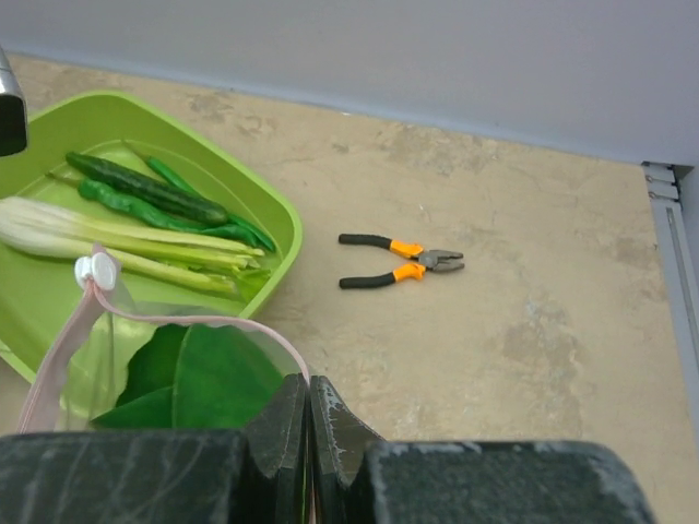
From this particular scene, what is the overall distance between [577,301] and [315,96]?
1.419 ft

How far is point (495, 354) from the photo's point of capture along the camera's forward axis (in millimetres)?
498

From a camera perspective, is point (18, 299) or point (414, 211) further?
point (414, 211)

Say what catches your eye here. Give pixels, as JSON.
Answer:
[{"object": "leaf", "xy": [204, 382]}]

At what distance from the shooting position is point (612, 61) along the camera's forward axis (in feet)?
1.890

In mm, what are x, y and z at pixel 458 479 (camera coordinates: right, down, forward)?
(7, 15, 32)

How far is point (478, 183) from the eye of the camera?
0.620 meters

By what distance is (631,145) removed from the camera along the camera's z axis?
0.665 meters

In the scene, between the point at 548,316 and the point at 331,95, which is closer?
the point at 548,316

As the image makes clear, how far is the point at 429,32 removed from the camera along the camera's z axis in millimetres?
581

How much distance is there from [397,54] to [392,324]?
1.142ft

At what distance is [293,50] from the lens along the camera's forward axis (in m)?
0.630

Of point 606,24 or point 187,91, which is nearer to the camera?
point 606,24

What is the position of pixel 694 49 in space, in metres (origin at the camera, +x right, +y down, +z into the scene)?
(0.380, -0.235, 0.551)

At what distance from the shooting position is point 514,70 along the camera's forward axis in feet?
1.978

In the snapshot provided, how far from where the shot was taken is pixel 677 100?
603 millimetres

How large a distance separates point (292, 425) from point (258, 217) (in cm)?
44.3

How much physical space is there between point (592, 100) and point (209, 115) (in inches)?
19.75
